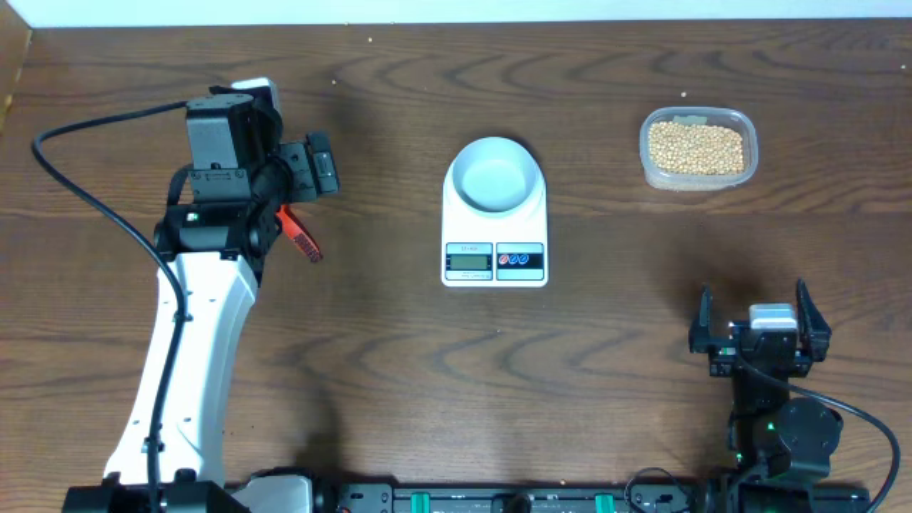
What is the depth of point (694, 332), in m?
0.72
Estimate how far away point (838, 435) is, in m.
0.58
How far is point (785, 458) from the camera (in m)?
0.59
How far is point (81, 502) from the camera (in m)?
0.40
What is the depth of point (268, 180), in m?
0.63
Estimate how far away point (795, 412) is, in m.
0.59
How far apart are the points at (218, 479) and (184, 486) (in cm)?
4.4
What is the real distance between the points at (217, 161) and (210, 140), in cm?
1.9
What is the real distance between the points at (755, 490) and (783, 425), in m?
0.10
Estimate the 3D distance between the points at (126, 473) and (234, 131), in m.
0.28
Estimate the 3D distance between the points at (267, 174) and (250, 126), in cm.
7.2
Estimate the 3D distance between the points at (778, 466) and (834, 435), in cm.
5.6
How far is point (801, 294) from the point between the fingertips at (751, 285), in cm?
5.4
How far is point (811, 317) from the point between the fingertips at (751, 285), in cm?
7.8
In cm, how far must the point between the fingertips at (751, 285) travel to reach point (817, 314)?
7.9
